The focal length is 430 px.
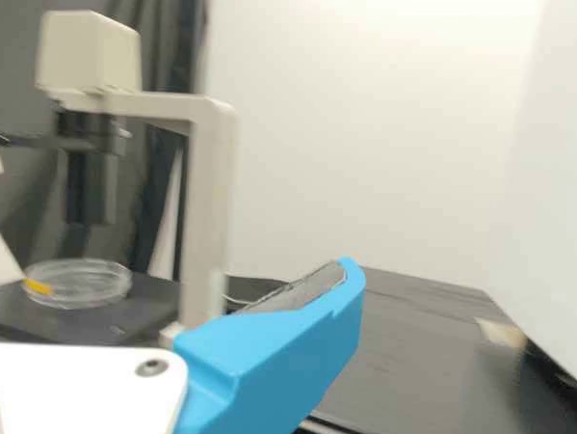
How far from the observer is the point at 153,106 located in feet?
1.224

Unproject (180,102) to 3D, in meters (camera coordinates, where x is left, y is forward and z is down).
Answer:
(0.090, 0.362, -0.095)

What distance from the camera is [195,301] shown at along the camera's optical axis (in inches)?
15.10

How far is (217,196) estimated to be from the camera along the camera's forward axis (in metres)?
0.374

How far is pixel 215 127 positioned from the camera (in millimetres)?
355

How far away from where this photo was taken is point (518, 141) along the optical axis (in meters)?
0.548

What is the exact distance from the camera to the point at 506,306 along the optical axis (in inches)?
20.32

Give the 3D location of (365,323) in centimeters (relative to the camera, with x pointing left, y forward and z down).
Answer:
(-9.0, 50.7, 12.4)

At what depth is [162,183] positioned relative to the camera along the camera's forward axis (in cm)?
133.9

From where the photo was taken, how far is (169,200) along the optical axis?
1343 millimetres

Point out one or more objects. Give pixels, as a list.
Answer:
- dish [78, 284]
